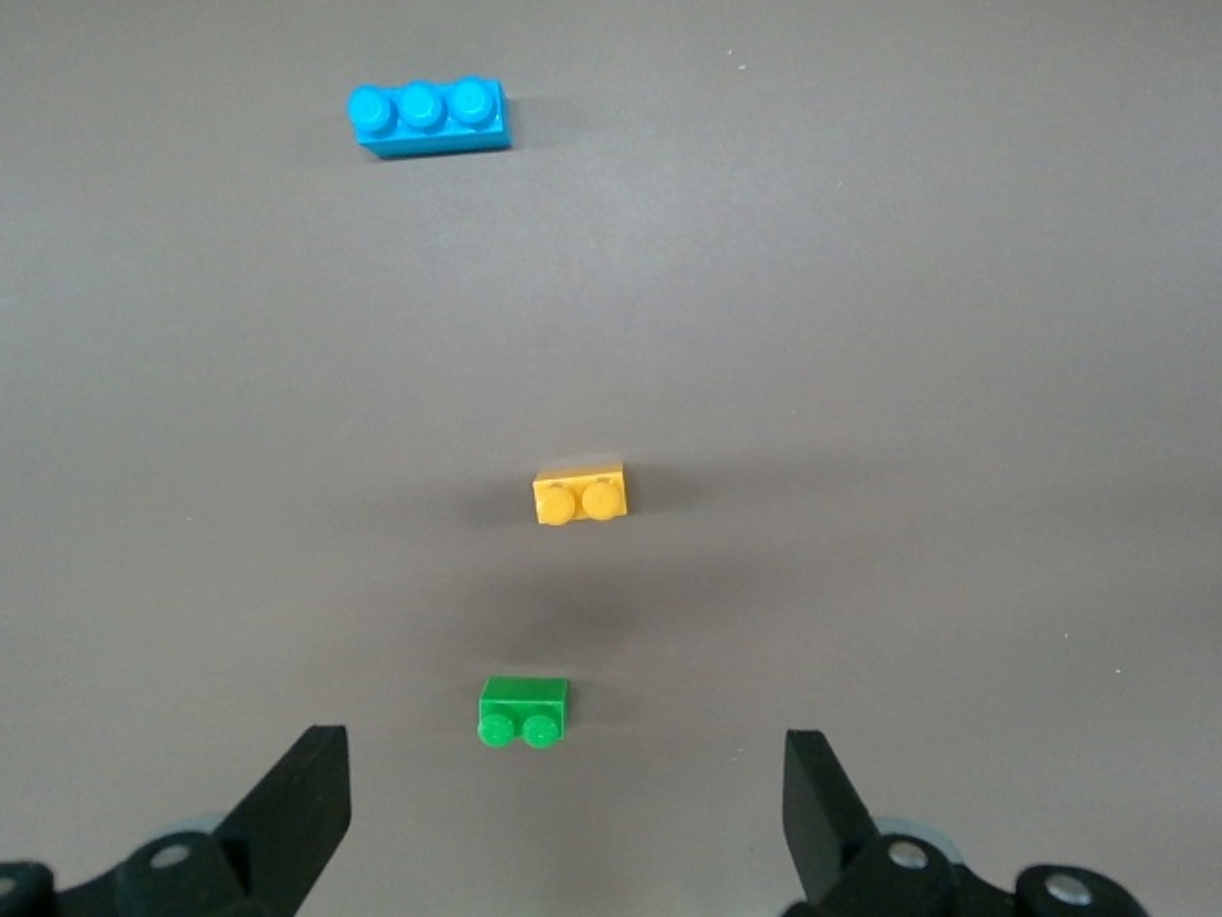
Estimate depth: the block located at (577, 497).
about 519 millimeters
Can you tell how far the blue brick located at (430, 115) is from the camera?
about 452 millimeters
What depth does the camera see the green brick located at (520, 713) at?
about 545 millimeters
